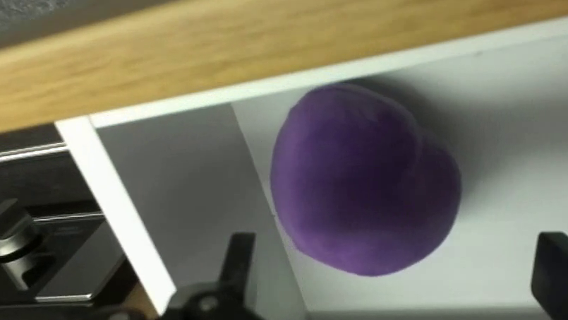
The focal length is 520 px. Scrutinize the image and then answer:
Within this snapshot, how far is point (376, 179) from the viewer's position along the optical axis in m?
0.184

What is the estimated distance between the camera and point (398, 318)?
290 millimetres

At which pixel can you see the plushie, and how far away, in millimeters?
(364,181), 184 millimeters

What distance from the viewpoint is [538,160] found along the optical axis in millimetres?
225

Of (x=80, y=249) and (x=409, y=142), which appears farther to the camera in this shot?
(x=80, y=249)

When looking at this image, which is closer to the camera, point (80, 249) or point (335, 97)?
point (335, 97)

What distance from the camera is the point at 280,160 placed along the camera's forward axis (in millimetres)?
202

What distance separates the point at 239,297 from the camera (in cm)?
12.3

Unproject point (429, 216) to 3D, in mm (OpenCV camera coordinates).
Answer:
(54, 21, 191)

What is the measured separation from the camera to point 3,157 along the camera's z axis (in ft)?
1.591

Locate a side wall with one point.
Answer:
(171, 191)

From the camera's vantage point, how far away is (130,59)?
0.349ft

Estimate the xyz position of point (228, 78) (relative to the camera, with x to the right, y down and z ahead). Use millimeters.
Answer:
(-11, -16, 103)

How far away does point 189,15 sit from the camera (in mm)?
99

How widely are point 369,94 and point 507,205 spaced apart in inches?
3.68

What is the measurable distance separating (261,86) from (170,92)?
1.9 centimetres

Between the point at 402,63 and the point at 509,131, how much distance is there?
0.145 metres

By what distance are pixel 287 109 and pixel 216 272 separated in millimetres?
81

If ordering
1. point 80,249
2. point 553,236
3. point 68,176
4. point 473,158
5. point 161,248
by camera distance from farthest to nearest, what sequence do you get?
1. point 68,176
2. point 80,249
3. point 473,158
4. point 161,248
5. point 553,236
